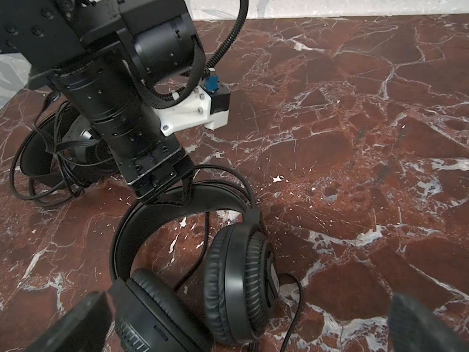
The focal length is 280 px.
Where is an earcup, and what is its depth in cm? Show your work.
Position in the image: (152, 285)
Edge pixels: (137, 270), (212, 345)
Apparent span = sqrt((212 - 137)**2 + (345 - 270)**2) = 106 px
True span ~ 9.3 cm
Distance from the camera = focal length * true span / apparent span = 280 * 9.3 / 106 = 24.6 cm
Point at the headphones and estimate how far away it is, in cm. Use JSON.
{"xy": [166, 339], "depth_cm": 23.8}
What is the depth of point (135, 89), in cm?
26.3
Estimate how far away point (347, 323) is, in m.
0.287
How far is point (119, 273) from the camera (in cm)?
31.9
